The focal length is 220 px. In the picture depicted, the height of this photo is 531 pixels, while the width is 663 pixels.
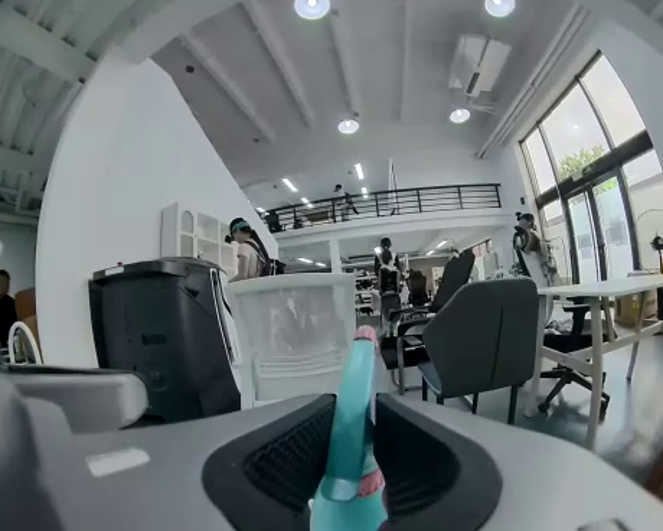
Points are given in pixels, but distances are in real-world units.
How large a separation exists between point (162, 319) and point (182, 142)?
2642 millimetres

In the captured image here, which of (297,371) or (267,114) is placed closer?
(297,371)

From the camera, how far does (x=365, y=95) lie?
4.570 m

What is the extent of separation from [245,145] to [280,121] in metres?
1.208

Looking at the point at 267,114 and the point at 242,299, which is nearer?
the point at 242,299

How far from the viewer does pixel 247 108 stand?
4.696 m

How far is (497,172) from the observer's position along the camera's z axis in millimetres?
4532

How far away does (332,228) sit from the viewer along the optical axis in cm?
590.6

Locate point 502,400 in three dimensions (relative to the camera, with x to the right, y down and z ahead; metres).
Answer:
(1.088, 0.855, 0.980)

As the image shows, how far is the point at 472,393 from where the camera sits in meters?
0.577

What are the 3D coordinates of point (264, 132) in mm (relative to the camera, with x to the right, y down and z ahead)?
(-1830, -3567, 5357)

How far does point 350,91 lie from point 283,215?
3869mm

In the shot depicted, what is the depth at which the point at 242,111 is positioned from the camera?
15.894 ft

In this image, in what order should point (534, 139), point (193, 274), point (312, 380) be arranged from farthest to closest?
point (534, 139) → point (193, 274) → point (312, 380)

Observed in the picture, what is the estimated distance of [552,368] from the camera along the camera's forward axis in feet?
3.106

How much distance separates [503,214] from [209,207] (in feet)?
19.963

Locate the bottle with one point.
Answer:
[350,478]

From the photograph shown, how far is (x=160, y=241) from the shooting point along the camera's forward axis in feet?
6.595
